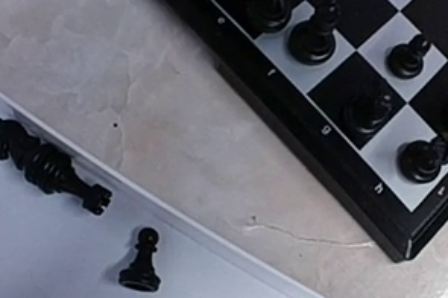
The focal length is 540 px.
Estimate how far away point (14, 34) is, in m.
0.243
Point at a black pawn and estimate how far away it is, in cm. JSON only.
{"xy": [138, 277], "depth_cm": 19.3}
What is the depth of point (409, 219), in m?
0.196
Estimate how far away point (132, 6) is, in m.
0.248
